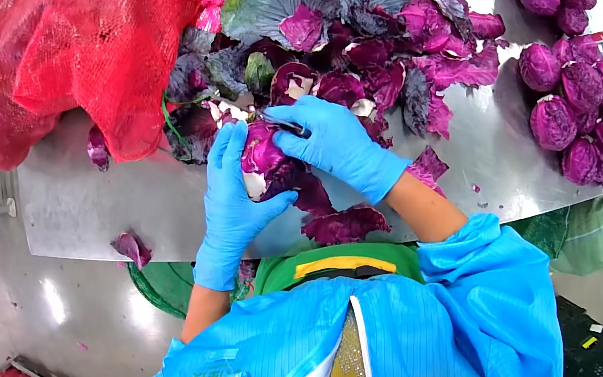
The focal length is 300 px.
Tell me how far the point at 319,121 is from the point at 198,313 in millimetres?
287

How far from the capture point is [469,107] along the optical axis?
45.2 centimetres

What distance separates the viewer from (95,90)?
0.27 meters

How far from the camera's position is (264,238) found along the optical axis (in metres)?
0.65

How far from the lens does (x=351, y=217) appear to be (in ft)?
1.52

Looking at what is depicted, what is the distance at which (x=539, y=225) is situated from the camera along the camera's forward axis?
815 millimetres

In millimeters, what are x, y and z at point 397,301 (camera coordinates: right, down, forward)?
(81, 96, 230)

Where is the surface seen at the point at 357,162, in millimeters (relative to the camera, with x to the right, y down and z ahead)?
(58, -27, 307)

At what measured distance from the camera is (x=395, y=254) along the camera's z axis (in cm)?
42.7

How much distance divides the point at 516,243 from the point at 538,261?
35 millimetres

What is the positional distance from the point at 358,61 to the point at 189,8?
305mm

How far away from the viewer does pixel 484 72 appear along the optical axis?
0.42m

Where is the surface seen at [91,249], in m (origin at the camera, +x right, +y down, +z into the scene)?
(-0.428, 0.131, 0.488)

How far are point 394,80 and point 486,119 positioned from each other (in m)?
0.20

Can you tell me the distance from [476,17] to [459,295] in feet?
1.60

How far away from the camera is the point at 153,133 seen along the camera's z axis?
1.234ft

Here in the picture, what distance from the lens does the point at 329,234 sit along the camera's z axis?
0.47 metres

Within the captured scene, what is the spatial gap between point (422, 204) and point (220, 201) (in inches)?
9.25
